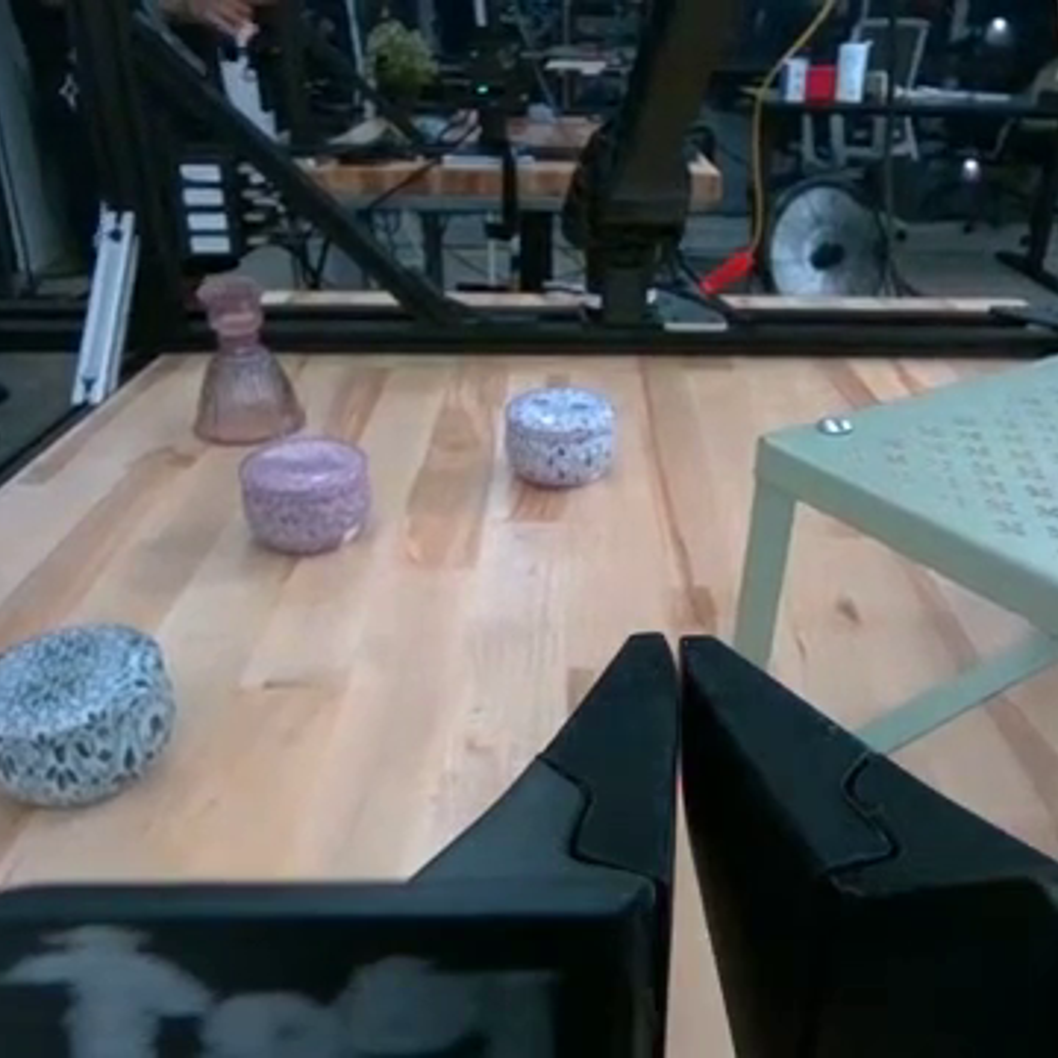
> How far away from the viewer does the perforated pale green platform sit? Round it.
From where the picture was taken, the perforated pale green platform is about 24 cm away.
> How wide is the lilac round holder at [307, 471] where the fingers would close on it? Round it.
The width of the lilac round holder at [307, 471] is 6 cm.
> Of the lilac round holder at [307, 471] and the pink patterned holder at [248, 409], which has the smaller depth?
In the comparison between the lilac round holder at [307, 471] and the pink patterned holder at [248, 409], the closer to the camera is the lilac round holder.
